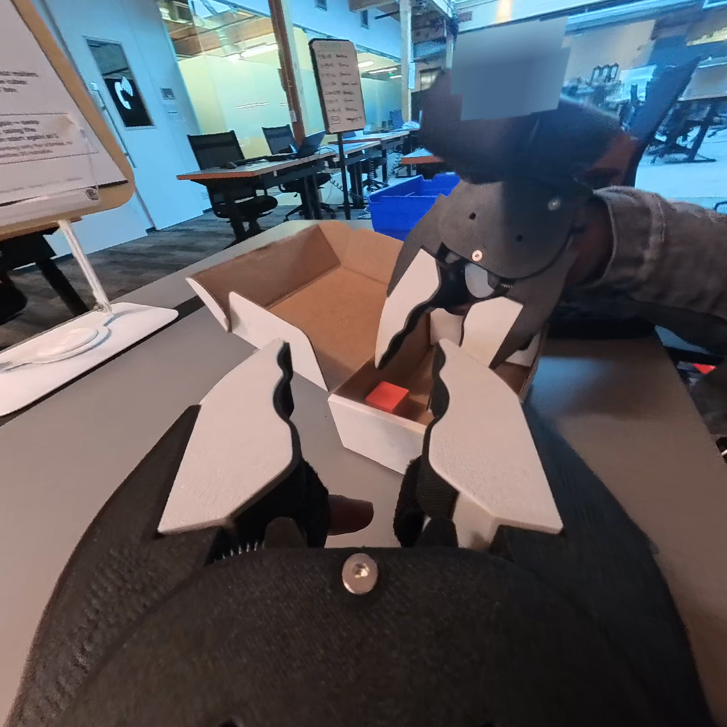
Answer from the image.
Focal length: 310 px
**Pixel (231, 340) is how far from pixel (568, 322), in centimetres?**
~37.5 cm

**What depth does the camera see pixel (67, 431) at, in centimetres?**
Depth: 27.7 cm.

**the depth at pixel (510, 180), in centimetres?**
Maybe 16.6 cm.

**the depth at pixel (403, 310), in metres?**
Pixel (403, 310) sits about 0.213 m away.

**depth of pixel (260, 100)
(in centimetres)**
I'd say 473.2 cm.

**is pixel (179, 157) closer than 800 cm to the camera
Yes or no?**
yes

